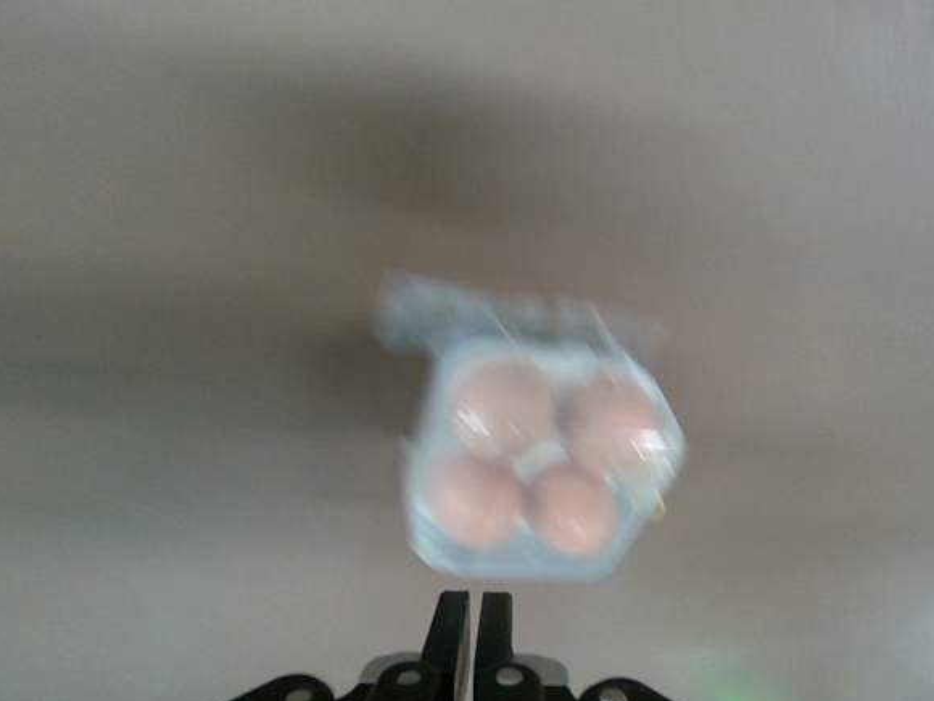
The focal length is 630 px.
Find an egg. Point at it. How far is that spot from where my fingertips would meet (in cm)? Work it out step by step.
Where the fingertips would meet: pixel (474, 629), depth ≈ 16.4 cm
Egg: pixel (570, 500), depth ≈ 28.7 cm
Forward = object depth - fingertip depth = 28.7 - 16.4 = 12.3 cm
Right of the fingertips ≈ 3.6 cm
Down from the fingertips ≈ -1.3 cm
Straight-line distance = sqrt(forward^2 + right^2 + down^2) = sqrt(12.3^2 + 3.6^2 + (-1.3)^2) = 12.9 cm
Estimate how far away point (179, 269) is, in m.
0.240
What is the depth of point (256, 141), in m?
0.223
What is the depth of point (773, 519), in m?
0.427
